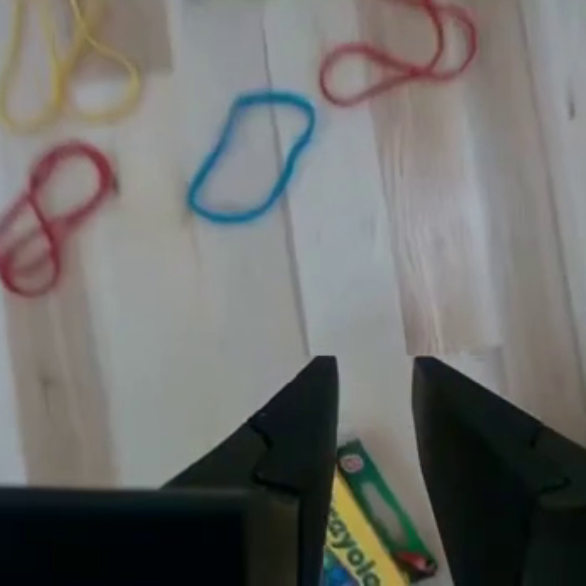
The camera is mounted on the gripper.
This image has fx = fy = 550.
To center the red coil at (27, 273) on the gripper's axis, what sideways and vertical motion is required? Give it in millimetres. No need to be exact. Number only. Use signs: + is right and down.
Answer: -145, 27
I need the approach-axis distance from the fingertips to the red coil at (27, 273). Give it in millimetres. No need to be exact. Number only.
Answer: 137
